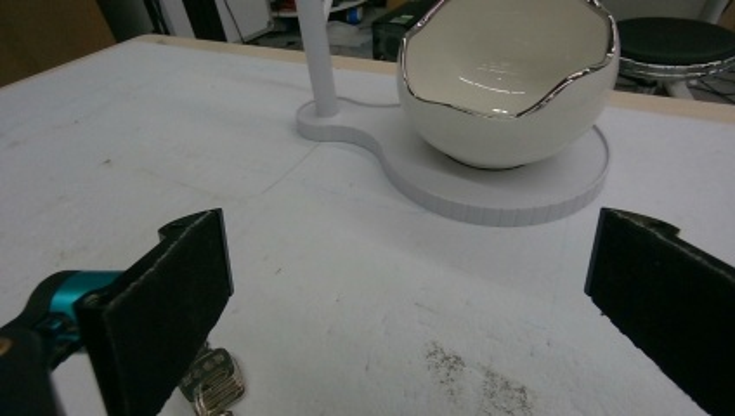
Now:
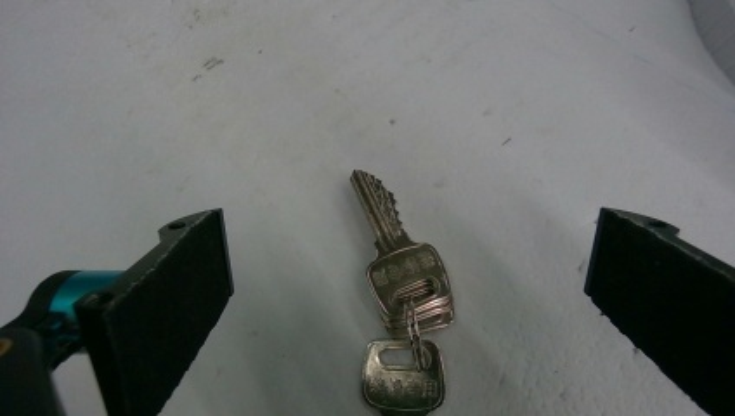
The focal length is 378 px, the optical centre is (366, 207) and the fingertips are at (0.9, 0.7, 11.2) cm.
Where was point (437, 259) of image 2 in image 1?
[227, 356]
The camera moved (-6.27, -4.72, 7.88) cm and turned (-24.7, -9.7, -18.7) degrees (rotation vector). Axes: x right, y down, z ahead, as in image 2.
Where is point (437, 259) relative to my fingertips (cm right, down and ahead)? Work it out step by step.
Same point in image 1: (227, 356)
Lens distortion: small
Corrected for the turn = (227, 356) rotated by (24.7, 9.7, 18.7) degrees = (290, 149)
Disparity in x = 290 - 437 = -147 px
Pixels from centre = 290 - 366 = -76 px
Depth = (focal length · move right - pixels from centre · move ahead) / disparity = (378 · (-6.27) - (-76) · 7.88) / (-147) = (-2370.06 - (-598.88)) / (-147) = -1771.18 / (-147) = 12.0 cm
Right of the camera = (x - centre x) · depth / focal length = (437 - 366) · 12.0 / 378 = 2.3 cm
Down from the camera = (y - centre y) · depth / focal length = (259 - 207) · 12.0 / 378 = 1.7 cm
From the fingertips = (right, down, depth) - fingertips = (2.3, 1.7, 12.0) - (0.9, 0.7, 11.2) = (1.4, 1.0, 0.8) cm
Between the fingers? maybe
